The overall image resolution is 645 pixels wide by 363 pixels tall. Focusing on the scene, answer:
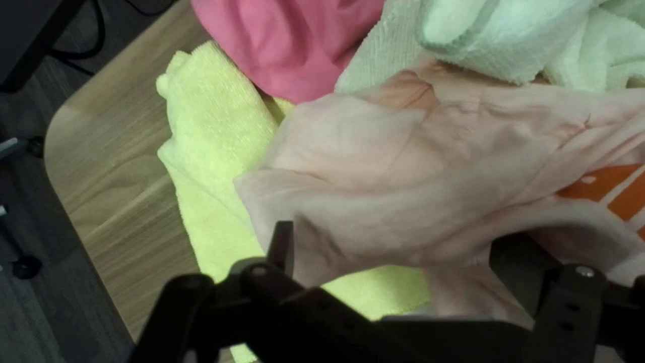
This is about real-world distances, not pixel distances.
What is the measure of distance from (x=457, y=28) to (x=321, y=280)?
0.121m

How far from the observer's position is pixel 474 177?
137mm

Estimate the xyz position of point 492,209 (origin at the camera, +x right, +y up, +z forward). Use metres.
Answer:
(0.063, -0.010, 0.137)

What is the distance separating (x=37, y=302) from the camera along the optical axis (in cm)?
124.2

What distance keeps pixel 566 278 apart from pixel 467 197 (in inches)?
1.57

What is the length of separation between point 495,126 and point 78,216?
1.044 ft

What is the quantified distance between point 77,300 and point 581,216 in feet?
4.734

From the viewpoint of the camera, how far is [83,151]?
30.6 centimetres

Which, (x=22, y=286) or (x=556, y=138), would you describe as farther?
(x=22, y=286)

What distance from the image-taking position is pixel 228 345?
0.115 meters

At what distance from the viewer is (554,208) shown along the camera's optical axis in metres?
0.130

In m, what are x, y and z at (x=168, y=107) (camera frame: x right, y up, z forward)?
(-0.102, 0.050, 0.243)

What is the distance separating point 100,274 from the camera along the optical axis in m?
0.301

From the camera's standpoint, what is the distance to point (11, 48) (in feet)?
0.879

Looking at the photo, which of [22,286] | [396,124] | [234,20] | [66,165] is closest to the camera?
[396,124]

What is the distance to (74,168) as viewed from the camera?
308 mm

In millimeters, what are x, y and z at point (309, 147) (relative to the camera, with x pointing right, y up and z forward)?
(-7, 18, 186)

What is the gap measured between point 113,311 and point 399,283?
1.221 m

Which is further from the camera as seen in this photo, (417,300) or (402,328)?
(417,300)

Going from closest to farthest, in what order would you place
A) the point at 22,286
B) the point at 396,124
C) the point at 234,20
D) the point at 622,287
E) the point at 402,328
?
the point at 402,328 → the point at 622,287 → the point at 396,124 → the point at 234,20 → the point at 22,286

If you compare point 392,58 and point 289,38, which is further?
point 289,38

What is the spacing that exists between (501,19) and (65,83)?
4.717 feet

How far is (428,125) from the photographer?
6.41 inches
